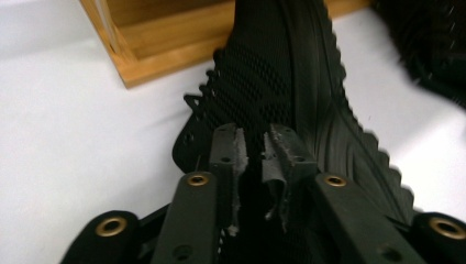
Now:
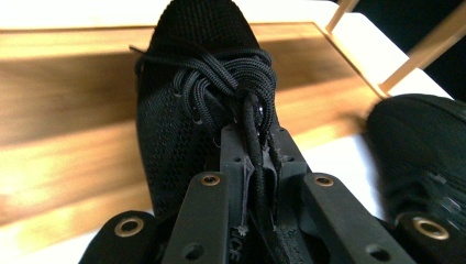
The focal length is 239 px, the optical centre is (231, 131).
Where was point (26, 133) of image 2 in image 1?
[132, 20]
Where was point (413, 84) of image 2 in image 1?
out of view
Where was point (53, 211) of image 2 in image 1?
[168, 52]
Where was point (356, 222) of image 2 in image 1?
on the gripper
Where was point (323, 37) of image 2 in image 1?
out of view
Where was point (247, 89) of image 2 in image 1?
out of view
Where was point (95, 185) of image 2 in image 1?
[187, 42]
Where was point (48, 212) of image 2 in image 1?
[166, 53]
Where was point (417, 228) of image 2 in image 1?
on the gripper
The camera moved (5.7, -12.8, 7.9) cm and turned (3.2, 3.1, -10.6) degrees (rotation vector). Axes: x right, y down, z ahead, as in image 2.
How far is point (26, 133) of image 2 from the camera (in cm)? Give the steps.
In image 1: (132, 20)
Lens distortion: small
With the camera's turn undone = (132, 20) rotated by (-3.2, -3.1, 10.6) degrees = (140, 16)
Parallax in y = 16 - 133 = -117 px
Pixels from centre = 16 - 131 = -115 px
Depth = (focal length × move down - pixels from centre × move ahead) / parallax = (239 × (-12.8) - (-115) × 7.9) / (-117) = (-3059.2 - (-908.5)) / (-117) = -2150.7 / (-117) = 18.4 cm
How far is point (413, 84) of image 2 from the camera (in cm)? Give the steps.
In image 1: out of view, so can't triangulate
Estimated depth ≈ 40.8 cm
